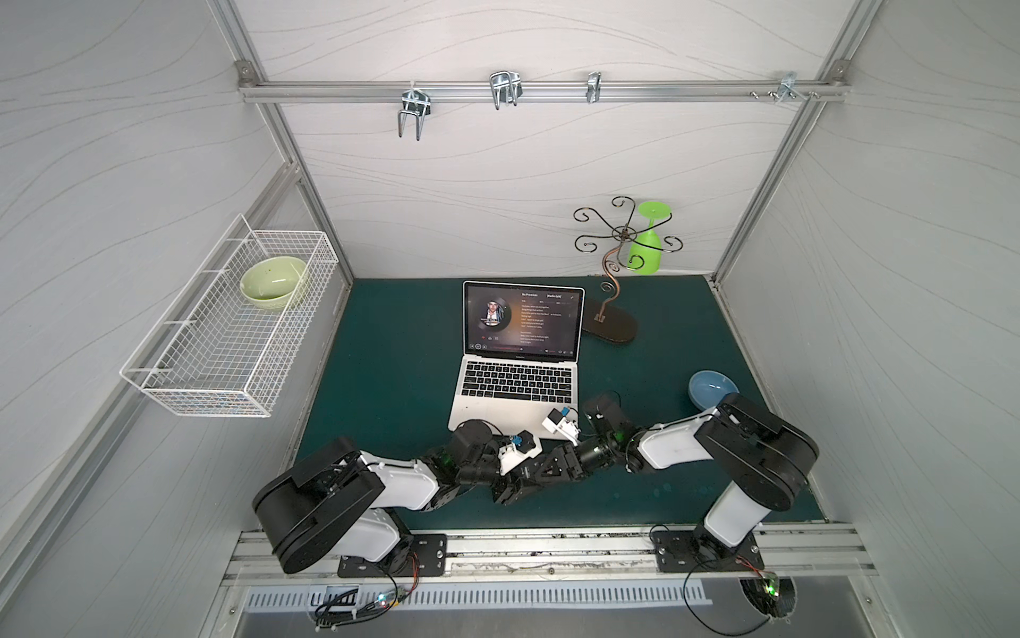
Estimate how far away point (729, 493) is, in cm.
56.6
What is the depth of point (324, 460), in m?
0.480
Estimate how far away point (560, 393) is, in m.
0.974
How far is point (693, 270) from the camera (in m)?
1.280
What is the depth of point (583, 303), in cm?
97.4
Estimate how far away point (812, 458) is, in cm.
48.9
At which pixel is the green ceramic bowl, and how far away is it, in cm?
(269, 284), 74.8 cm
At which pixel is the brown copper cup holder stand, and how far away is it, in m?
(627, 235), 0.887 m
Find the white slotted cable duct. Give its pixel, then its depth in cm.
(532, 595), 71.6 cm
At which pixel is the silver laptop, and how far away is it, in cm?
(520, 367), 101.9 cm
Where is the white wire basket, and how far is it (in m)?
(259, 300), 0.671 m
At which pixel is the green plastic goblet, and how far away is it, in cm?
(645, 246), 86.1 cm
